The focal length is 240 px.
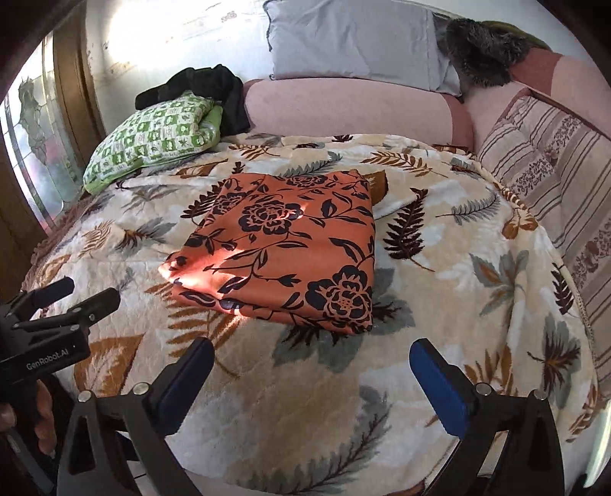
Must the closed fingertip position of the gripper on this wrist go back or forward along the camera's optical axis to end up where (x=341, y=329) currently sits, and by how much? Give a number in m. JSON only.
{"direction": "forward", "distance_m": 0.105}

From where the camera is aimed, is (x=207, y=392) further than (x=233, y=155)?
No

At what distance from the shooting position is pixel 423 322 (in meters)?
0.24

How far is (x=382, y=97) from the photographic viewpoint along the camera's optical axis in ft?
1.75

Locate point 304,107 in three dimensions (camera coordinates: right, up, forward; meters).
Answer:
(-0.017, 0.467, 0.561)

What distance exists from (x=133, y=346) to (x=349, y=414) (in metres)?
0.27

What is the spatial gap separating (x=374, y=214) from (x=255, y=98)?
542 mm

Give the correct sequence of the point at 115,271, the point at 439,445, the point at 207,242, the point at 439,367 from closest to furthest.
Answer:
1. the point at 439,367
2. the point at 439,445
3. the point at 207,242
4. the point at 115,271

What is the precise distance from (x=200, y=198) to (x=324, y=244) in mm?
327

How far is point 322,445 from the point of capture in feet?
0.55

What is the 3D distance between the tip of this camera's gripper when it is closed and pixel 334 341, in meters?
0.12

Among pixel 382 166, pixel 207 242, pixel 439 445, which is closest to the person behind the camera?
pixel 439 445

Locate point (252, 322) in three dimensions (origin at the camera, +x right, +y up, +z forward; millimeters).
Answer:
(-64, -60, 253)

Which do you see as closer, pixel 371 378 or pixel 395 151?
pixel 371 378

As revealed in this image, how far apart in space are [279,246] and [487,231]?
379mm

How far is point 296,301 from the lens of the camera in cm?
22.2

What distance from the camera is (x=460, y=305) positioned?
25.0cm

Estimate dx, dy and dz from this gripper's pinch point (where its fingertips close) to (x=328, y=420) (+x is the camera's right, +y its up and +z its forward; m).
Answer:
(0.016, -0.103, 0.054)

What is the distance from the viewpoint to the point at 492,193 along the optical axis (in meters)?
0.43

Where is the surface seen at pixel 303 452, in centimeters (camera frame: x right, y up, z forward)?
(-0.6, -16.6, 16.4)

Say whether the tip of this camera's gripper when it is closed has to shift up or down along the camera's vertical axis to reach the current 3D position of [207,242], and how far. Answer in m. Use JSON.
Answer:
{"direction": "up", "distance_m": 0.068}

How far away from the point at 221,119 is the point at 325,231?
23.79 inches

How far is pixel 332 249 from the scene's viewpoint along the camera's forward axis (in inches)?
10.22

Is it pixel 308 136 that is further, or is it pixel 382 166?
pixel 308 136

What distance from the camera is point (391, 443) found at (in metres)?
0.16

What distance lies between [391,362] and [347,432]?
3.28 inches

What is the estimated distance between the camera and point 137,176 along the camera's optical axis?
0.56 metres
